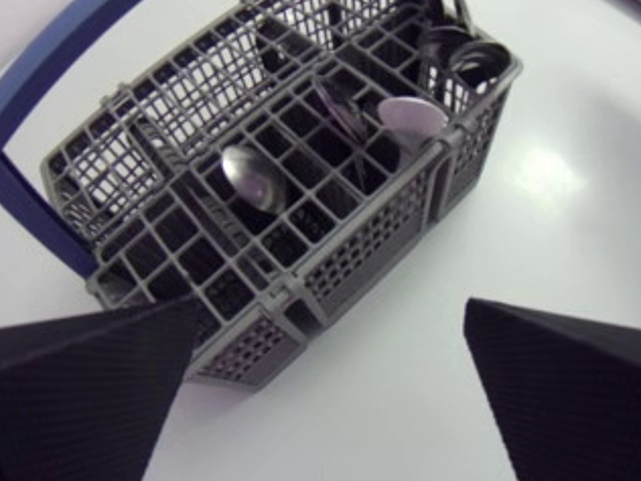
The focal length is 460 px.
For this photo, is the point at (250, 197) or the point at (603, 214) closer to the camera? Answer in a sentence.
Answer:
It looks like the point at (250, 197) is nearer.
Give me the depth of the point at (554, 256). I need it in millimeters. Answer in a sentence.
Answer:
The point at (554, 256) sits about 279 mm away.
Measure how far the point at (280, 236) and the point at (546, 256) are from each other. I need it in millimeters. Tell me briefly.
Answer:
About 191 mm.
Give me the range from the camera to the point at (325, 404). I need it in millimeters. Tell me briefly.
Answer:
Maybe 268 mm.
